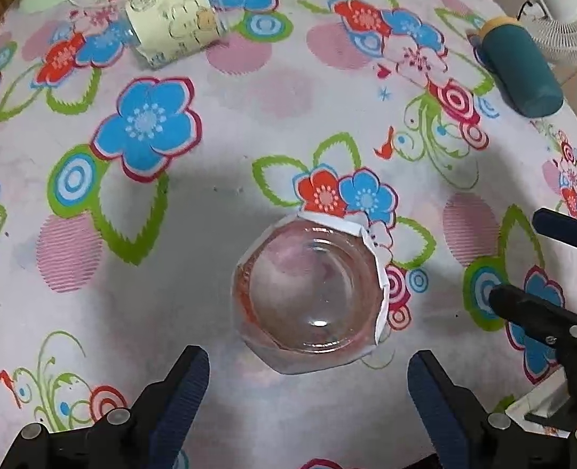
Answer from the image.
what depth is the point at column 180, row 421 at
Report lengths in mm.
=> approximately 82mm
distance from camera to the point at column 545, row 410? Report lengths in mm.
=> approximately 733mm
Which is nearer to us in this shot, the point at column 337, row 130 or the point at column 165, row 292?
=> the point at column 165, row 292
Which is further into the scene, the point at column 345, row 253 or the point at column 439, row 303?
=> the point at column 439, row 303
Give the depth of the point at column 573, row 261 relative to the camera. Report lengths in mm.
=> approximately 227mm
